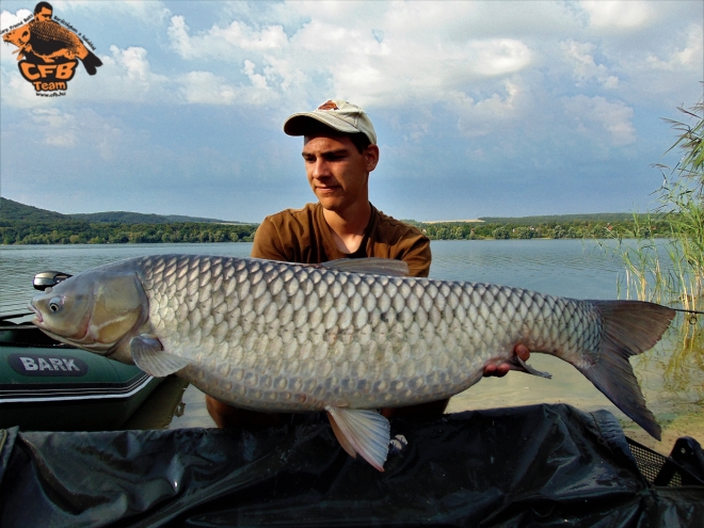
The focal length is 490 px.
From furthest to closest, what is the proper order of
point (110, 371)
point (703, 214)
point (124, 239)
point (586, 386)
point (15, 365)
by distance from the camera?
point (124, 239) > point (703, 214) > point (586, 386) > point (110, 371) > point (15, 365)

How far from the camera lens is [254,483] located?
1316mm

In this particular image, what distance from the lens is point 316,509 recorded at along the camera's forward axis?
4.17 feet

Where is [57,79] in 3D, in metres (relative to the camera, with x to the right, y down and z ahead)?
(-7.23, -4.52, 11.91)

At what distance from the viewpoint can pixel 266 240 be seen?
7.00ft

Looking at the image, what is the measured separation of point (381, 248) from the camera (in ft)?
7.18

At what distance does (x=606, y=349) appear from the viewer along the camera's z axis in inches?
60.9

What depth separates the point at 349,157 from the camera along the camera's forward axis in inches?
81.2

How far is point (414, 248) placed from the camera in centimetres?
225

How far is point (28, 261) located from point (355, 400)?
1794 centimetres

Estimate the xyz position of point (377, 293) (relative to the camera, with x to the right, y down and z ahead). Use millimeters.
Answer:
(72, 86, 1399)

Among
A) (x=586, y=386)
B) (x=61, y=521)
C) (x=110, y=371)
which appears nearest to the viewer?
(x=61, y=521)

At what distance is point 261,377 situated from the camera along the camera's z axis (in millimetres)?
1336

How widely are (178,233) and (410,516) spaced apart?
90.0 feet

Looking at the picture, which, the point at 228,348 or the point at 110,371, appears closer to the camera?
the point at 228,348

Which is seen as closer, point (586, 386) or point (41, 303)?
point (41, 303)

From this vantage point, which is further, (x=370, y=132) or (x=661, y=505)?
(x=370, y=132)

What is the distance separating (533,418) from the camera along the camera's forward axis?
5.32 feet

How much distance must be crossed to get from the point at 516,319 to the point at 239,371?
0.83 m

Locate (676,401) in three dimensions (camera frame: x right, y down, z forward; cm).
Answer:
(201, 85, 300)

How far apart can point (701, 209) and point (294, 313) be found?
5.57 m

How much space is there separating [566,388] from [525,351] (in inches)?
84.1

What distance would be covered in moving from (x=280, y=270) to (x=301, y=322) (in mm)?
172
